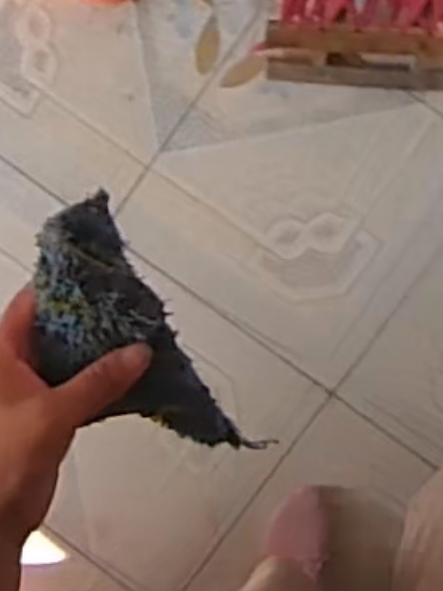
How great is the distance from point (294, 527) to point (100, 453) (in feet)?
0.954

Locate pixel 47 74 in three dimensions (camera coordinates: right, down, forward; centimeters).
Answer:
(-25.1, -31.6, 133.2)

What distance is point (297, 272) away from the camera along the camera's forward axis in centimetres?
130.6

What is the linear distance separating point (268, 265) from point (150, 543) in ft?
1.405

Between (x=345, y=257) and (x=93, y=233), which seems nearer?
(x=93, y=233)

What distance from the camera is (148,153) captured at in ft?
4.346

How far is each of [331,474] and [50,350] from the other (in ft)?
2.896

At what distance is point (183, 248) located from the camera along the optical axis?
1302 mm

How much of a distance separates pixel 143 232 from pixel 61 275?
0.862 m

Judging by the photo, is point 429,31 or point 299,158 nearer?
point 429,31

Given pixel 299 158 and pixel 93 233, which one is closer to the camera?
pixel 93 233

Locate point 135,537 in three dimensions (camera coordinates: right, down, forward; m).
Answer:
(-0.123, 0.346, 1.304)

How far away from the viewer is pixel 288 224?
4.327 feet

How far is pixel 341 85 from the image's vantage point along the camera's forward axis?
1.315 metres

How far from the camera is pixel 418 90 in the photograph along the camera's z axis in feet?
4.244

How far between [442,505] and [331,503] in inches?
18.12

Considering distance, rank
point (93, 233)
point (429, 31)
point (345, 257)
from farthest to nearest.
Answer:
point (345, 257), point (429, 31), point (93, 233)

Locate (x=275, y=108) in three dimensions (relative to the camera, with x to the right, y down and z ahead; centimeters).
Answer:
(7.3, -26.0, 132.8)

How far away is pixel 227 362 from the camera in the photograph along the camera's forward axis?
1.300 meters

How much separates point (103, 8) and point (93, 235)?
94.6cm

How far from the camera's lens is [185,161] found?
132.7 cm

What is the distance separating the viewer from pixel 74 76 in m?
1.334

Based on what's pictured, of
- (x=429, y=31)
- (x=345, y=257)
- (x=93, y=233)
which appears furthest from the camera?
(x=345, y=257)
